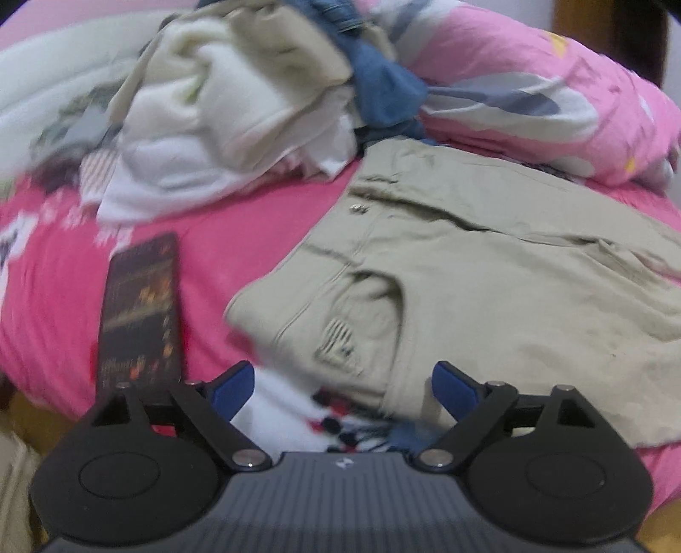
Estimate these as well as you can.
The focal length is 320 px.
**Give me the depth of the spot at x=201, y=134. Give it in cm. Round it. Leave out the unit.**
31

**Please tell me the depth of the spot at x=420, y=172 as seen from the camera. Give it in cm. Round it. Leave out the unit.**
39

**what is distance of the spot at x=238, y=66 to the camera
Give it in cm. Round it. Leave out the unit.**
27

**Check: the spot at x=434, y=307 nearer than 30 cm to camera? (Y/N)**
Y.

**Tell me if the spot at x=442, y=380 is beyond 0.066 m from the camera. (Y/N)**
Y.

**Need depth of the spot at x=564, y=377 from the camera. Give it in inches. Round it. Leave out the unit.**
7

